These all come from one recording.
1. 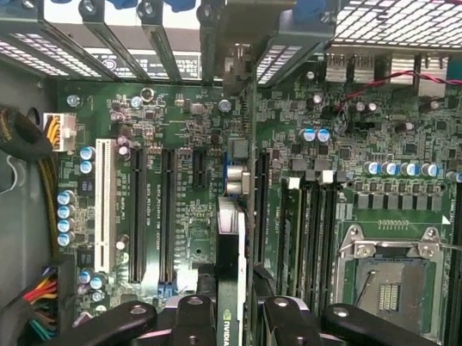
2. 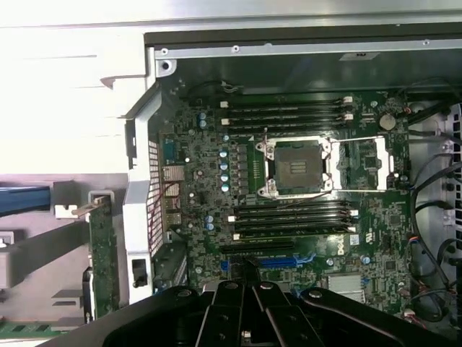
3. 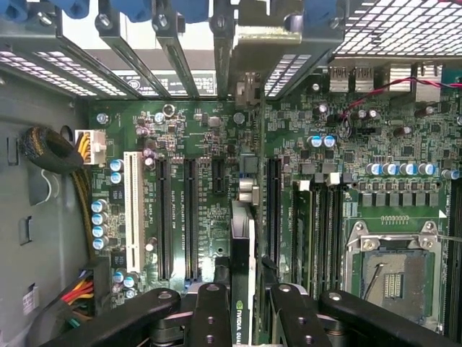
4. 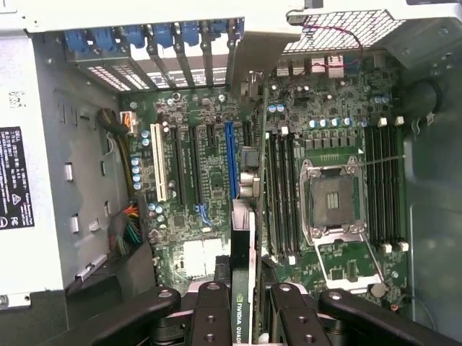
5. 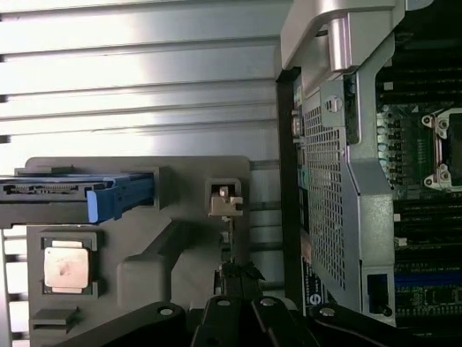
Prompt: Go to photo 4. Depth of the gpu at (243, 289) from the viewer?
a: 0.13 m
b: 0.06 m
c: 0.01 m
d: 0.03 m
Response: a: 0.13 m

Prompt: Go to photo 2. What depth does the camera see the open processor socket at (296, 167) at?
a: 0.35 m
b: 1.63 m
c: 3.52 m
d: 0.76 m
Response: a: 0.35 m

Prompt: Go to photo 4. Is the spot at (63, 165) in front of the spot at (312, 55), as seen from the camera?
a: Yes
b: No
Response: a: Yes

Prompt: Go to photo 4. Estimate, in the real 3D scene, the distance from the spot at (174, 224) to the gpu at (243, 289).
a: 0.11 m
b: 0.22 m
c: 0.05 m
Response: b: 0.22 m

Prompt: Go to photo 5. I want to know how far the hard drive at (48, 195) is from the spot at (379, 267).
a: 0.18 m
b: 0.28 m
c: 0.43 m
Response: a: 0.18 m

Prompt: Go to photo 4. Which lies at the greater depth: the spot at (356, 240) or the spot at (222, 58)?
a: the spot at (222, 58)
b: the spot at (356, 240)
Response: b: the spot at (356, 240)

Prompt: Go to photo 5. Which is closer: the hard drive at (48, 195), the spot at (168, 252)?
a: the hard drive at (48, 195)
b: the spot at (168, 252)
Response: a: the hard drive at (48, 195)

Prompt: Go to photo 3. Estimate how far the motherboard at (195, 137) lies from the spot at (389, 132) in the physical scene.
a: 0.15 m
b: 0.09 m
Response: a: 0.15 m

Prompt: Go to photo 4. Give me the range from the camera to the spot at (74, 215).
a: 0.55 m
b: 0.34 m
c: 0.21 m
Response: c: 0.21 m

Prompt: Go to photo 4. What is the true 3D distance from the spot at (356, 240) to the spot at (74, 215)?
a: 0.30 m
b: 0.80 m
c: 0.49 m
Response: a: 0.30 m

